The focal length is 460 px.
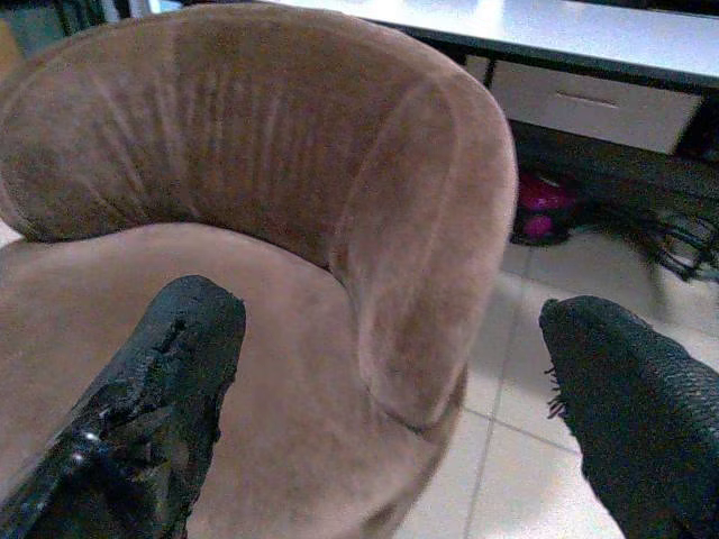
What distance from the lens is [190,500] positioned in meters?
0.071

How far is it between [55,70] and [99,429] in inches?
33.62

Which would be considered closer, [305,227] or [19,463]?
[19,463]

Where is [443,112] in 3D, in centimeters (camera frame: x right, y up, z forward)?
(10.3, 19.1, 56.9)

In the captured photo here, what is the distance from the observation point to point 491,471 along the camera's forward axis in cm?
90.8

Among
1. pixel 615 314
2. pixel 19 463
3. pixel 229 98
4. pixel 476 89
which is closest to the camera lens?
pixel 615 314

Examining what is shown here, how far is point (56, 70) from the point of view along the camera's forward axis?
0.714 metres

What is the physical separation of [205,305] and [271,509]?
45.9 cm

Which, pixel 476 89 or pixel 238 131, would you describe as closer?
pixel 476 89

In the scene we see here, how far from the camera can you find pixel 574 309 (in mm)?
93

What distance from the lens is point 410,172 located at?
55.7 centimetres

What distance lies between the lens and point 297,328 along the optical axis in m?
0.647

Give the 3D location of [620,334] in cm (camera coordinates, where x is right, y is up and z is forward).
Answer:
(4.6, -1.2, 8.1)

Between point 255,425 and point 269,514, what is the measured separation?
9.4cm

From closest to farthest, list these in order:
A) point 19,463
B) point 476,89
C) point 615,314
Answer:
point 615,314, point 19,463, point 476,89

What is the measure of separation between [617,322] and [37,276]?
2.606 feet

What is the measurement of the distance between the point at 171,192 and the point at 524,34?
2.184ft

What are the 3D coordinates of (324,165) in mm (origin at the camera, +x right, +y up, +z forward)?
(-54, 152, 691)

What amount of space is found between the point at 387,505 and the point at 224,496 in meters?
0.178

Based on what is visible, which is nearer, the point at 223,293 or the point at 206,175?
the point at 223,293

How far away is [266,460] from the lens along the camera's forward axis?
49.5 centimetres

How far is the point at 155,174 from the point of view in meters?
0.801

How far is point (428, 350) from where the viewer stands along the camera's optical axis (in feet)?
1.529
